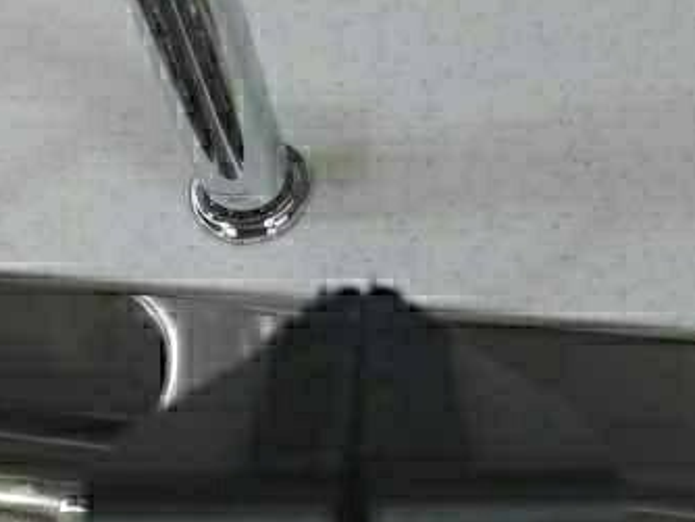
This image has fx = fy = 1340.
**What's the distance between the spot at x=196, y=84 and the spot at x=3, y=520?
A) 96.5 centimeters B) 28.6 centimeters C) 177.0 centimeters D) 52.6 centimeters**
B

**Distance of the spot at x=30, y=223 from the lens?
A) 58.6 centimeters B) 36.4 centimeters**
A

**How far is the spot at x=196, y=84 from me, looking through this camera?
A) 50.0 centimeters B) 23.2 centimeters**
A

